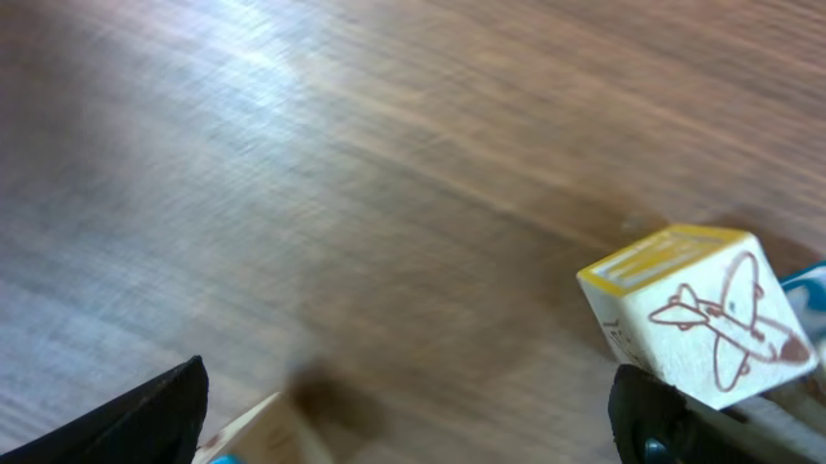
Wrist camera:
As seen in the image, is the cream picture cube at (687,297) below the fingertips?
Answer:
No.
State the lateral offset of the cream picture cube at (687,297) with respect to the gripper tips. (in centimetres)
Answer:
5.6 centimeters right to line up with the cream picture cube at (687,297).
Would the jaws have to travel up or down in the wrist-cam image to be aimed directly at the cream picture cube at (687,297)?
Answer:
The answer is up.
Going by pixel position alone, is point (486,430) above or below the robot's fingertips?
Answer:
In the picture, point (486,430) is below the robot's fingertips.
